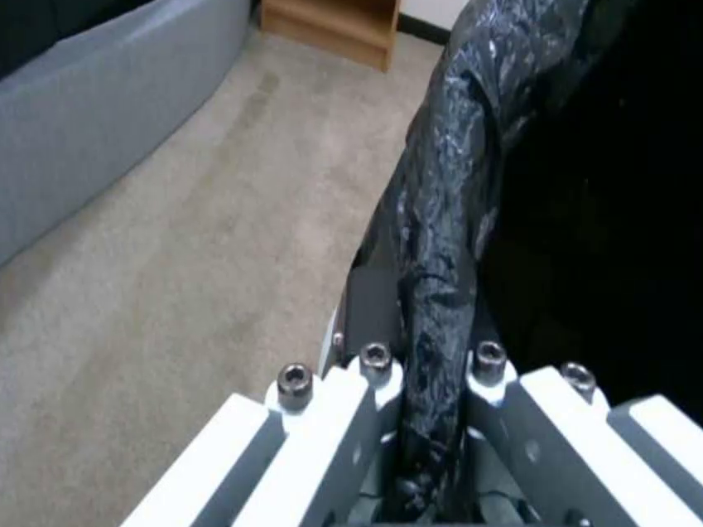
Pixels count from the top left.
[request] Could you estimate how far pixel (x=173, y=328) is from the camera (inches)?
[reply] 23in
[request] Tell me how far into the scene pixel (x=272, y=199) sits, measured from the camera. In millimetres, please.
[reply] 781mm
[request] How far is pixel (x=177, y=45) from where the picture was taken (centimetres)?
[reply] 78cm
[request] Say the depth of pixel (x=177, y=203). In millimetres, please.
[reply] 724mm
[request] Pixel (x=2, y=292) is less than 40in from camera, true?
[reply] yes
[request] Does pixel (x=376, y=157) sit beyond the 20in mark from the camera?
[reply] yes
